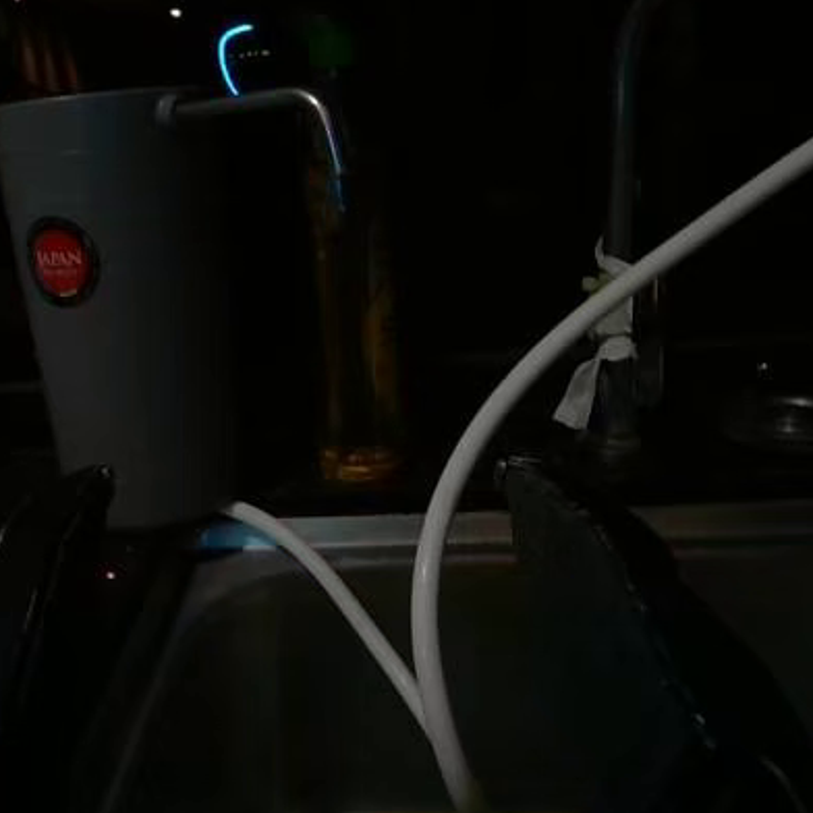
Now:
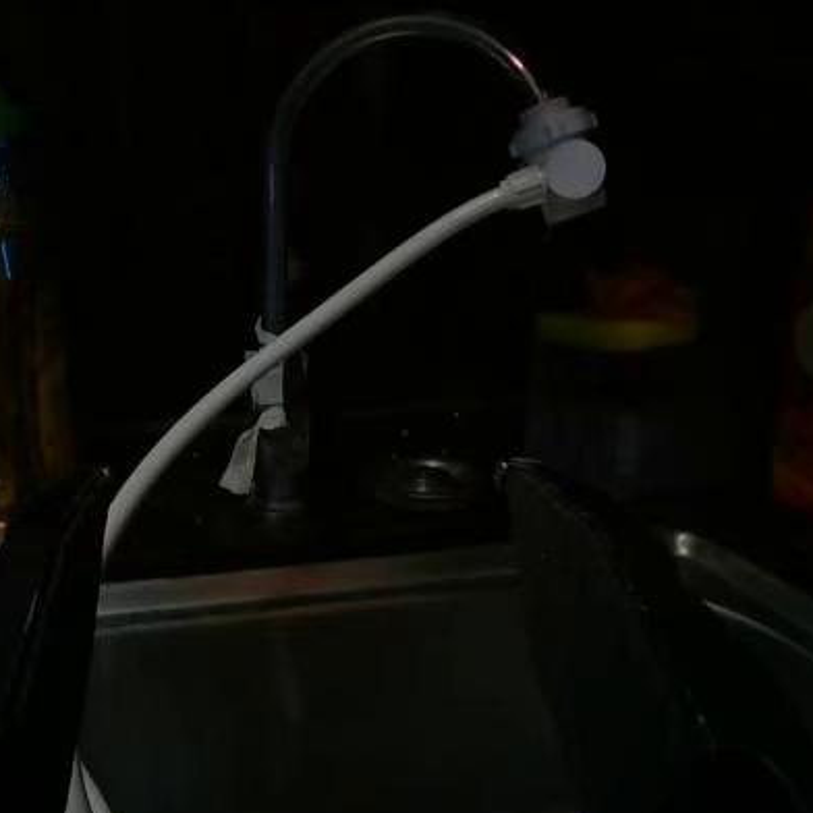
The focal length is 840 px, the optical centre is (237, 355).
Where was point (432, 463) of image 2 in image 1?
[800, 401]
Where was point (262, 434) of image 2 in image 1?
[603, 365]
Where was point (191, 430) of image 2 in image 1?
[543, 360]
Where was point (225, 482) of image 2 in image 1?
[559, 415]
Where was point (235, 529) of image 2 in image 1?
[566, 466]
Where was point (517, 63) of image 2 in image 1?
out of view
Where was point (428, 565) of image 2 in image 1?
[797, 514]
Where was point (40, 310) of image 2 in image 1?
[372, 241]
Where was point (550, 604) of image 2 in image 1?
on the gripper
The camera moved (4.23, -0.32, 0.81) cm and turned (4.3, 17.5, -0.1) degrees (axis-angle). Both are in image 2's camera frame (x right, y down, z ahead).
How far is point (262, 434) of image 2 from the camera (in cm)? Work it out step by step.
In image 1: (603, 365)
Lens distortion: small
Corrected for the turn = (603, 365) rotated by (-4.3, -17.5, 0.1) degrees = (327, 426)
Parallax in x = 327 − 262 = 65 px
Pixels from centre = 327 − 237 = 90 px
Depth = (focal length × move right − pixels from centre × move ahead) / parallax = (840 × 4.23 − 90 × 0.81) / 65 = (3553.2 − 72.9) / 65 = 3480.3 / 65 = 53.5 cm
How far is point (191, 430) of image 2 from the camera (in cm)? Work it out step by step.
In image 1: (543, 360)
Lens distortion: small
Corrected for the turn = (543, 360) rotated by (-4.3, -17.5, 0.1) degrees = (274, 422)
Parallax in x = 274 − 191 = 83 px
Pixels from centre = 274 − 237 = 37 px
Depth = (focal length × move right − pixels from centre × move ahead) / parallax = (840 × 4.23 − 37 × 0.81) / 83 = (3553.2 − 29.97) / 83 = 3523.23 / 83 = 42.4 cm
